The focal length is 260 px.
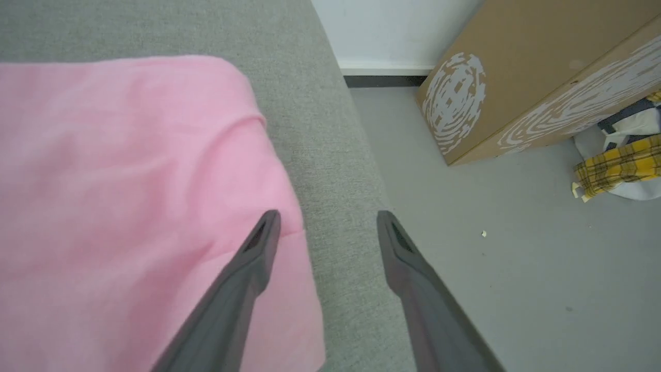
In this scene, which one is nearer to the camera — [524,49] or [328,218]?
[328,218]

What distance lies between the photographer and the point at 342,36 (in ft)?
1.983

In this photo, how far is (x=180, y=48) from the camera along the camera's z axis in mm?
201

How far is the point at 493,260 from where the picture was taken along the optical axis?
64.7cm

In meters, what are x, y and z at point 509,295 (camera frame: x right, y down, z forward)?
(0.447, 0.274, 0.618)

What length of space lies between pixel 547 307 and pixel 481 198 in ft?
1.043

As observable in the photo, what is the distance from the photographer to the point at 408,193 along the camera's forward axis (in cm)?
66.3

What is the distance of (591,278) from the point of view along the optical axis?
0.690m

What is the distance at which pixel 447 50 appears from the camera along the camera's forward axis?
0.703 meters

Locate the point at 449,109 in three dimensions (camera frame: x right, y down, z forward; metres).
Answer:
(0.339, -0.212, 0.712)

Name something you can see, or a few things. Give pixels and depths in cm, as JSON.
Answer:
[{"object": "cardboard box", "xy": [526, 67], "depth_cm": 51.2}, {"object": "dark skirting strip", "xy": [384, 80], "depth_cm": 81.8}]

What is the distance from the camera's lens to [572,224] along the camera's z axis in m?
0.754

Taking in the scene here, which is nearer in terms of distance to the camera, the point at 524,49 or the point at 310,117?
the point at 310,117

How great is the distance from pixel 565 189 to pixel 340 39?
845mm

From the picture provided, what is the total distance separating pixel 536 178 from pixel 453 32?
522 mm

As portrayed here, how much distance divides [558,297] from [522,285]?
11.6 cm

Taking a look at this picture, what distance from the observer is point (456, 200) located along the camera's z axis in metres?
0.692
